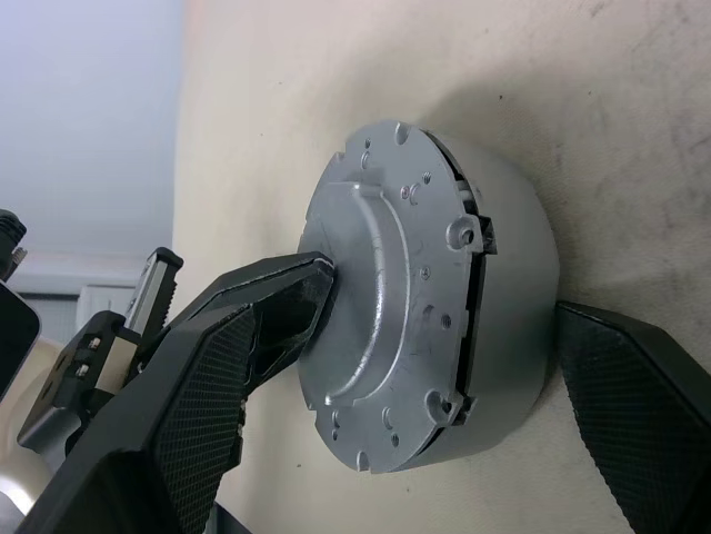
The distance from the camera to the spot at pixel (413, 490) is 137 mm.
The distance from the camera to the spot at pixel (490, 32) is 124 mm.
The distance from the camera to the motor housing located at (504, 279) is 83 mm.
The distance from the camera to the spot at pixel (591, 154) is 95 mm.
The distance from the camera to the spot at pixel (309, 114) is 226 mm.
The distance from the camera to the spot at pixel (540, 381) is 92 mm.
